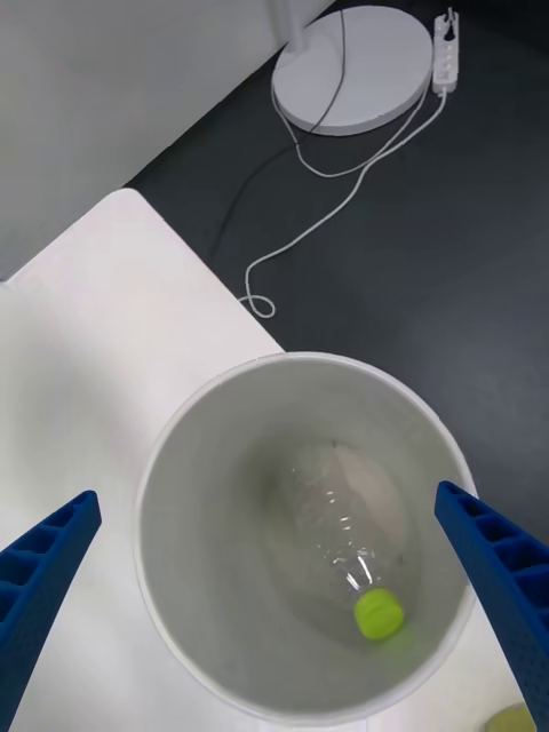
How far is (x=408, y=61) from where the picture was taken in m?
1.563

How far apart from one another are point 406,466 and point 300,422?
9.8 centimetres

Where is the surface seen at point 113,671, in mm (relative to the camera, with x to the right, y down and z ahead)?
(-169, 327, 480)

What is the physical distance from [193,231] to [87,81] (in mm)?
546

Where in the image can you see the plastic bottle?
(343, 538)

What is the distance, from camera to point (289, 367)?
304mm

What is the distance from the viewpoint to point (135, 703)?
46.5 centimetres

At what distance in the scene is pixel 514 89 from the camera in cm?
147.3

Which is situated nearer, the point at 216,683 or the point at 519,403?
the point at 216,683

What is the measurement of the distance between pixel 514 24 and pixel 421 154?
2.039 feet

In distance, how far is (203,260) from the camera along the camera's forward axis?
155.7cm

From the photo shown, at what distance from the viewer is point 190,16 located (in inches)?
57.15

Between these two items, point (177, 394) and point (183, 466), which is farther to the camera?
point (177, 394)

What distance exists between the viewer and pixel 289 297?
141.8cm

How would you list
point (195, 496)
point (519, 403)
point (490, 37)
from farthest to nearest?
point (490, 37) → point (519, 403) → point (195, 496)

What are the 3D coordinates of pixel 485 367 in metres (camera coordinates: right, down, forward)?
(0.576, -0.006, 1.196)

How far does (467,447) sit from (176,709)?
923 mm

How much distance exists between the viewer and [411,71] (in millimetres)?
1544
